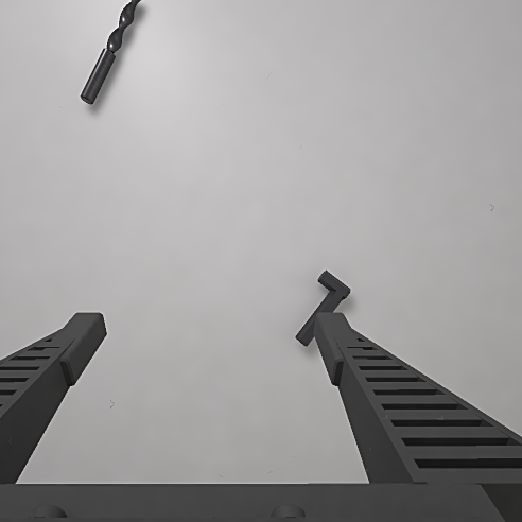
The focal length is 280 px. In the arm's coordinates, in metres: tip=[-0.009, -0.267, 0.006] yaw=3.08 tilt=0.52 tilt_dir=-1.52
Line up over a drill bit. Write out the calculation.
Drill bit: pixel (108, 53)
Where the gripper would land: (232, 301)
Offset right in the picture ~ -0.097 m
Offset up in the picture ~ 0.186 m
Picture right, in the arm's axes = (cos(yaw), sin(yaw)) = (cos(3.08), sin(3.08)) = (-0.998, 0.062)
Picture up, in the arm's axes = (-sin(yaw), cos(yaw)) = (-0.062, -0.998)
Move = offset right * picture right + offset up * picture up = -0.097 * (-0.998, 0.062) + 0.186 * (-0.062, -0.998) = (0.085, -0.192) m
Goal = tip + move = (-0.009, -0.267) + (0.085, -0.192) = (0.076, -0.459) m
Distance to move = sqrt(0.085**2 + (-0.192)**2) = 0.210 m
Lined up already (within 0.02 m)? 0.210 >= 0.02, so no
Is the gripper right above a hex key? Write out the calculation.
Hex key: pixel (326, 305)
Where the gripper would land: (232, 301)
Offset right in the picture ~ 0.060 m
Offset up in the picture ~ -0.001 m
Picture right, in the arm's axes = (cos(yaw), sin(yaw)) = (cos(3.08), sin(3.08)) = (-0.998, 0.062)
Picture up, in the arm's axes = (-sin(yaw), cos(yaw)) = (-0.062, -0.998)
Move = offset right * picture right + offset up * picture up = 0.060 * (-0.998, 0.062) + (-0.001) * (-0.062, -0.998) = (-0.060, 0.005) m
Goal = tip + move = (-0.009, -0.267) + (-0.060, 0.005) = (-0.069, -0.262) m
Distance to move = sqrt((-0.060)**2 + 0.005**2) = 0.060 m
Lined up (within 0.02 m)? 0.060 >= 0.02, so no
